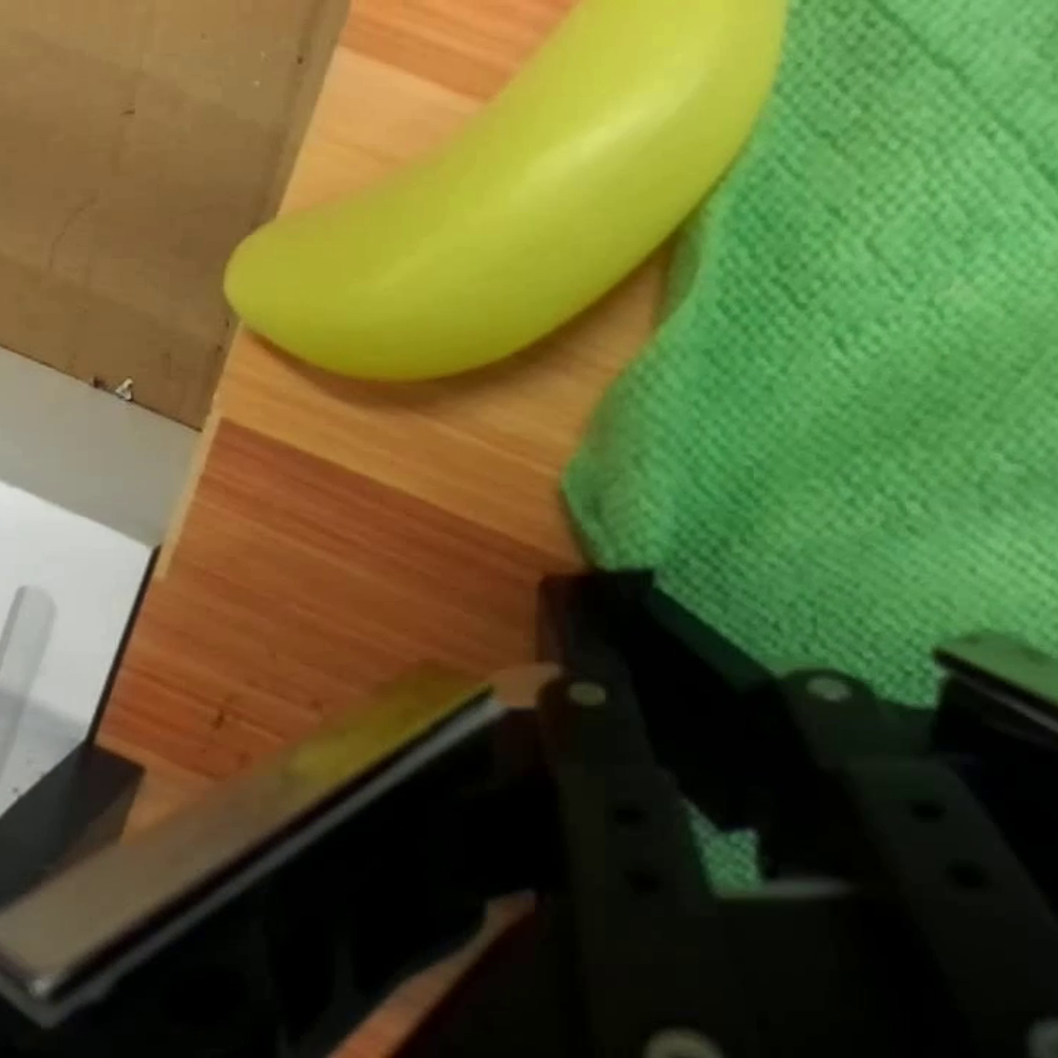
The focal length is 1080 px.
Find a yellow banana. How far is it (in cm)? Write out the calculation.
Pixel: (516, 206)
Edge pixels: (479, 112), (607, 293)
Size in pixels = sqrt((607 - 479)**2 + (293 - 112)**2) = 222 px
Actual size ~ 3.0 cm
Depth = focal length * actual size / size in pixels = 1080 * 3.0 / 222 = 14.6 cm
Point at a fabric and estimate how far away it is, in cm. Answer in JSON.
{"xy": [998, 340], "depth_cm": 15.8}
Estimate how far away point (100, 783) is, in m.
0.18
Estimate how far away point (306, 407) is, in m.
0.18
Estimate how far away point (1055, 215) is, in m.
0.15
